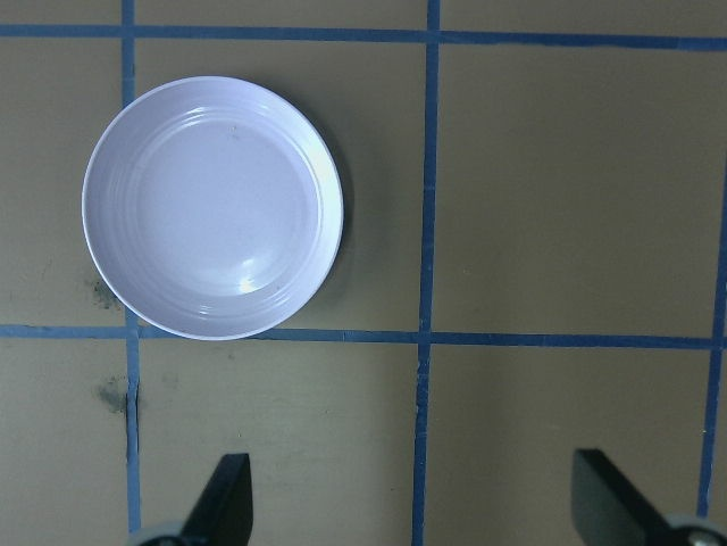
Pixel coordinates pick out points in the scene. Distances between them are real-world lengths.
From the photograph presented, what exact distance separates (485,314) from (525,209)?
91 millimetres

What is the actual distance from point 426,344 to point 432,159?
15.0 cm

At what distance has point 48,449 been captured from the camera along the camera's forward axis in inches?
17.35

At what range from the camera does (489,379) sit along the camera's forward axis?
1.426 ft

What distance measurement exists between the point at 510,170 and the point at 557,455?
0.24 meters

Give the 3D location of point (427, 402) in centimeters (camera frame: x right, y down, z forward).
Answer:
(4.8, 11.0, 43.6)

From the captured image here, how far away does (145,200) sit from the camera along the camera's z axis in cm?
41.8

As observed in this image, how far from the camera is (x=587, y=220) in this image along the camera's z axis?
1.393ft

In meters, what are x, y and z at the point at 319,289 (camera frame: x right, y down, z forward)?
(-0.041, 0.016, 0.429)

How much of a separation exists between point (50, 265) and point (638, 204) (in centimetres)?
48.1

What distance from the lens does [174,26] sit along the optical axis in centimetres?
41.4

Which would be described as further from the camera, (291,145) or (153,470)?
(153,470)

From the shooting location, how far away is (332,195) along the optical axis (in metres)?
0.41

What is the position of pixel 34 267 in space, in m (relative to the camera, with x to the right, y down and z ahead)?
(-0.275, -0.002, 0.429)

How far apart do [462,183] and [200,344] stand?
0.824ft

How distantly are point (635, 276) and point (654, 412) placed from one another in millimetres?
115

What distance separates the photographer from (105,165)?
40.0 centimetres

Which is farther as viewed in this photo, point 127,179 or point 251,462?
point 251,462

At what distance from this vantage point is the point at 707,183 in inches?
16.61

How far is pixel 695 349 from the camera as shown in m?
0.43
